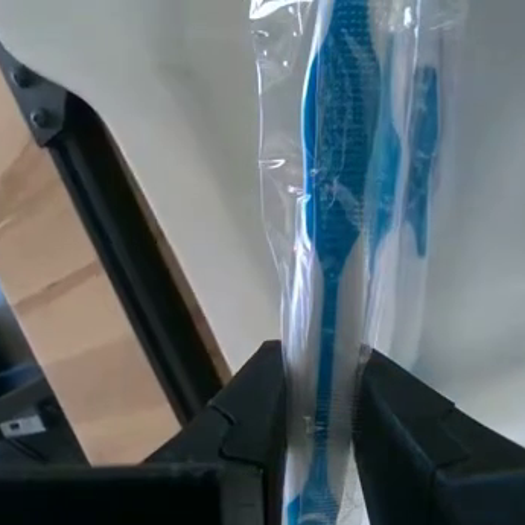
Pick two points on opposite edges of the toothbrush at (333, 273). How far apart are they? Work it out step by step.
Physical size: about 1.1 cm
Edge pixels: (299, 271), (366, 276)
Size in pixels = sqrt((366 - 299)^2 + (276 - 271)^2) = 67 px
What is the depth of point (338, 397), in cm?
8.8
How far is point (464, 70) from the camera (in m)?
0.160
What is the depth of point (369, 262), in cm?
8.1
